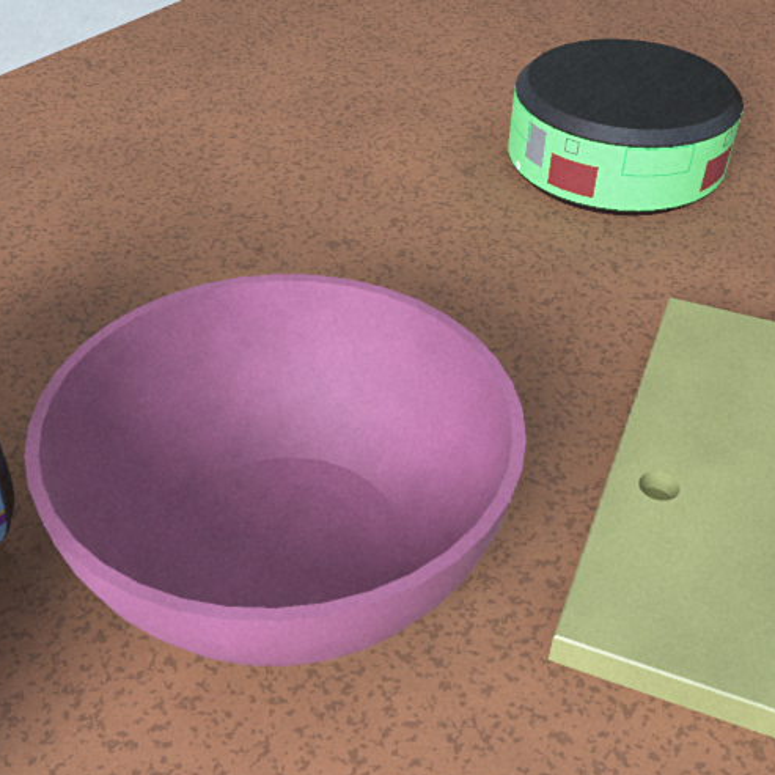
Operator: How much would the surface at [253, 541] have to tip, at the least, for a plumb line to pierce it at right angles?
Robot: Approximately 0°
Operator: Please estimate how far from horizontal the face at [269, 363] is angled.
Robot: Approximately 62°
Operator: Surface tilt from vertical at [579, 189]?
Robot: Approximately 0°
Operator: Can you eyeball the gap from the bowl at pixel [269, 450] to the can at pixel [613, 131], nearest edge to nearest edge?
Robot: Approximately 138 millimeters
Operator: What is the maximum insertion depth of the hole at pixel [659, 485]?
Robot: Approximately 7 millimeters
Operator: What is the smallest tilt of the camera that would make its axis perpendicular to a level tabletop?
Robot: Approximately 49°
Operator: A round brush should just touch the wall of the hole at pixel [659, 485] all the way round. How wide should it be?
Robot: Approximately 11 millimeters
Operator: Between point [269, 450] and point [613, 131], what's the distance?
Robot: Approximately 177 millimeters
